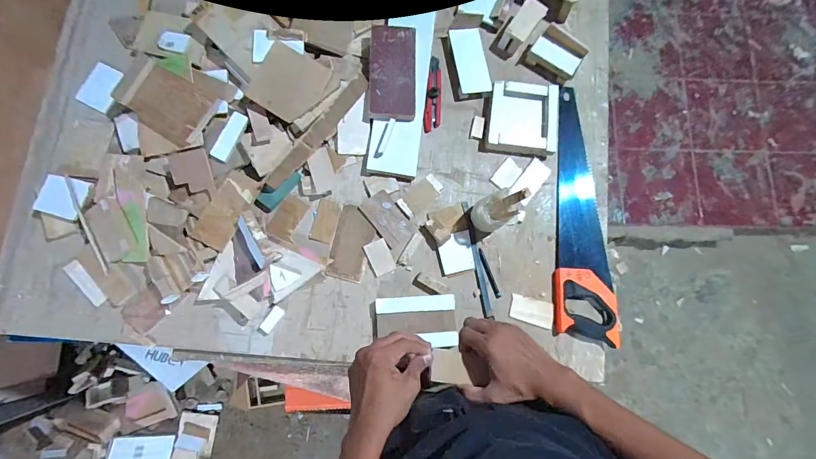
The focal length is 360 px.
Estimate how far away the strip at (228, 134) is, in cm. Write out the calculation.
Opposite edges: (242, 113), (216, 160)
True span across the line of sight ≈ 10.0 cm
Span in the image = √((242 - 216)² + (160 - 113)²) = 54 px
Depth = focal length × true span / span in the image = 360 × 10.0 / 54 = 66.7 cm
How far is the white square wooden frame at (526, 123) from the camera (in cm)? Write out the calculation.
Opposite edges: (485, 119), (558, 119)
True span across the line of sight ≈ 14.8 cm
Span in the image = 558 - 485 = 73 px
Depth = focal length × true span / span in the image = 360 × 14.8 / 73 = 73.0 cm
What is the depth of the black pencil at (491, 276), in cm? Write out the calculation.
Opposite edges: (478, 248), (499, 298)
True span across the line of sight ≈ 10.6 cm
Span in the image = √((499 - 478)² + (298 - 248)²) = 54 px
Depth = focal length × true span / span in the image = 360 × 10.6 / 54 = 70.7 cm
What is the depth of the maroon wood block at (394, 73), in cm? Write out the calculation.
Opposite edges: (389, 26), (388, 119)
True span across the line of sight ≈ 18.7 cm
Span in the image = √((389 - 388)² + (119 - 26)²) = 93 px
Depth = focal length × true span / span in the image = 360 × 18.7 / 93 = 72.4 cm
